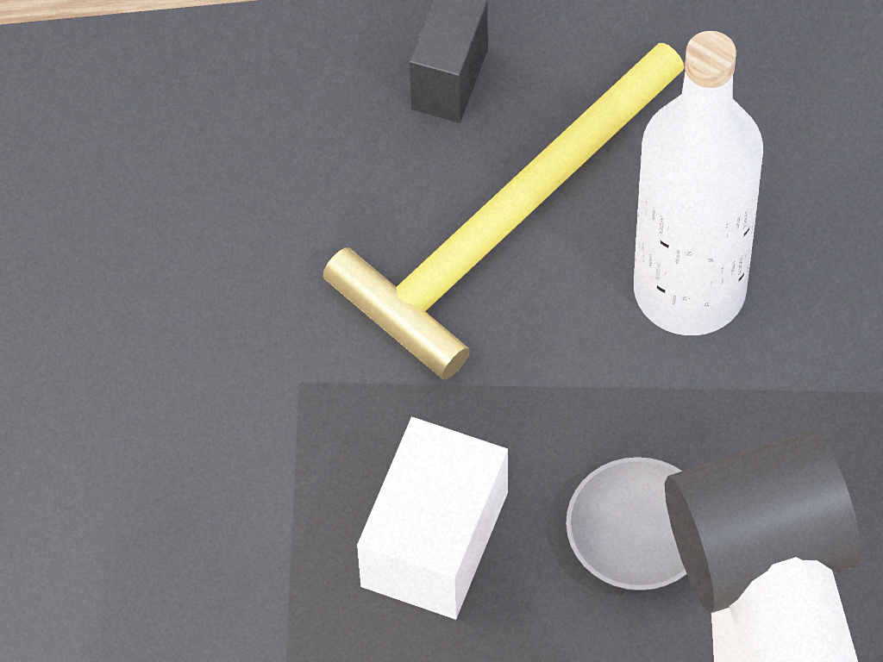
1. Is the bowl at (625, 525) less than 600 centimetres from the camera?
yes
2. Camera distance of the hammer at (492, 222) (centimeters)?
258 centimetres
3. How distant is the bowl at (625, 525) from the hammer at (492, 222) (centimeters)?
23 centimetres
